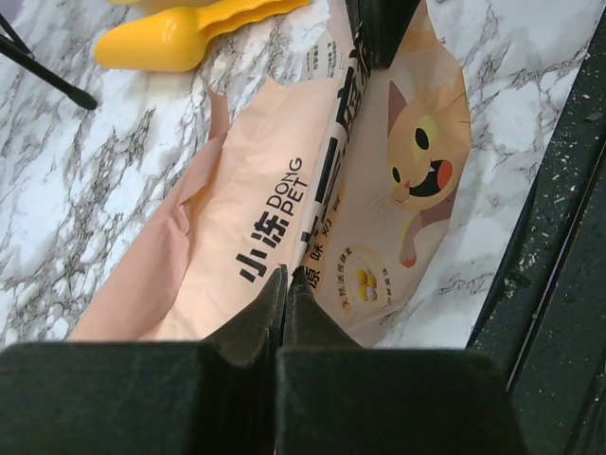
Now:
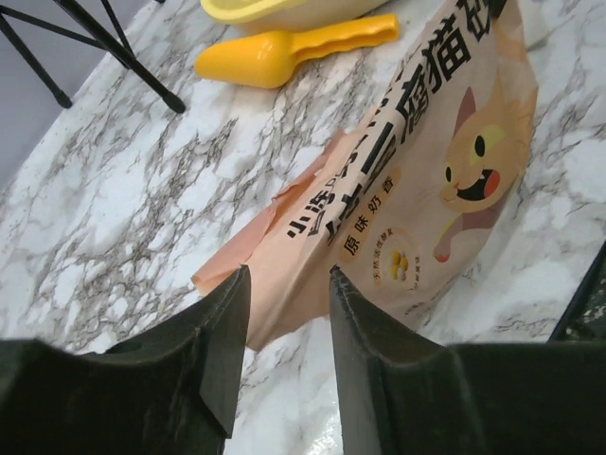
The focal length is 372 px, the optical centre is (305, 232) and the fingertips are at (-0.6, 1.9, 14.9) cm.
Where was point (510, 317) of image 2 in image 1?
[451, 277]
